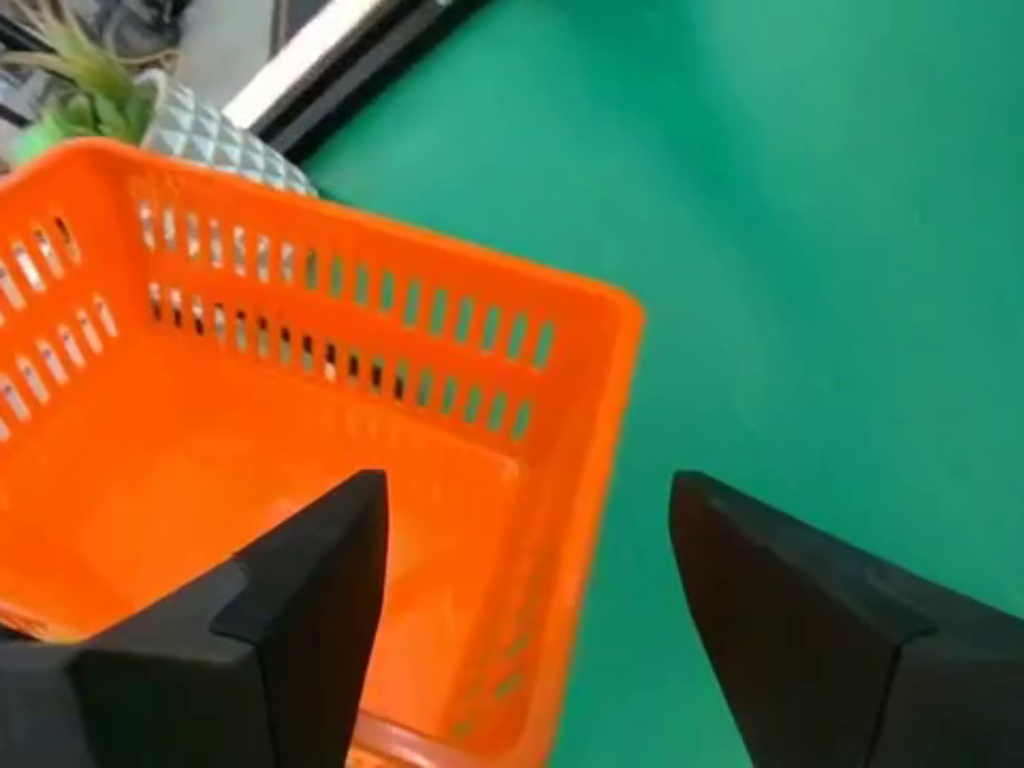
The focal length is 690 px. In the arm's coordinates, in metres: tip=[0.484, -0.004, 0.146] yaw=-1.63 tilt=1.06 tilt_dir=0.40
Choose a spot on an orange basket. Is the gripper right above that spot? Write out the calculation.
Orange basket: at (208, 342)
Where the gripper would land: (570, 530)
Offset right in the image ≈ -0.110 m
Offset up in the image ≈ 0.080 m
Image right, in the arm's axes = (cos(yaw), sin(yaw)) = (cos(-1.63), sin(-1.63)) = (-0.059, -0.998)
Image up, in the arm's axes = (-sin(yaw), cos(yaw)) = (0.998, -0.059)
Move = offset right * image right + offset up * image up = -0.110 * (-0.059, -0.998) + 0.080 * (0.998, -0.059) = (0.086, 0.105) m
Target = tip + move = (0.484, -0.004) + (0.086, 0.105) = (0.570, 0.101) m
Distance to move = sqrt(0.086^2 + 0.105^2) = 0.136 m
Lined up (within 0.02 m)? 0.136 >= 0.02, so no
